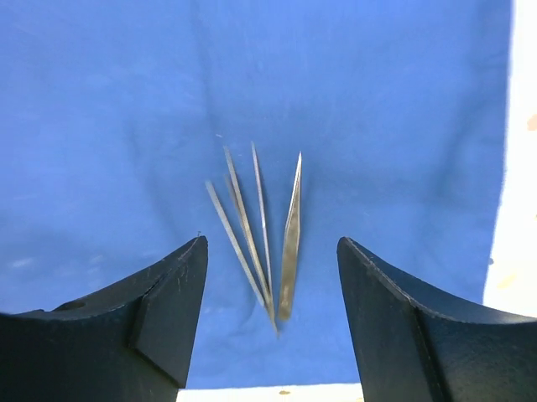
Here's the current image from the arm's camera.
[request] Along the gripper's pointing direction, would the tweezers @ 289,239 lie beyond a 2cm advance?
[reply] yes
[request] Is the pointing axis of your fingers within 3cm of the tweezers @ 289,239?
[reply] no
